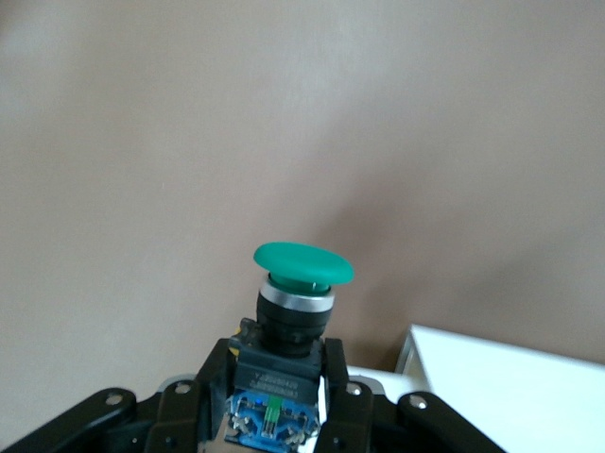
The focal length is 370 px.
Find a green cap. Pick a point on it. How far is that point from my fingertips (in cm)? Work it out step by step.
Where the fingertips would meet: at (280, 360), depth ≈ 16.4 cm
Green cap: at (302, 263), depth ≈ 13.6 cm
Forward = object depth − fingertip depth = 13.6 − 16.4 = -2.8 cm
Right of the fingertips ≈ 1.0 cm
Down from the fingertips ≈ -4.6 cm
Distance = √(forward² + right² + down²) = √((-2.8)² + 1.0² + (-4.6)²) = 5.5 cm
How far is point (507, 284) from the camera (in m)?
0.416
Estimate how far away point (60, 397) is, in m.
0.519
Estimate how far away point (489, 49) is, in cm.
34.9
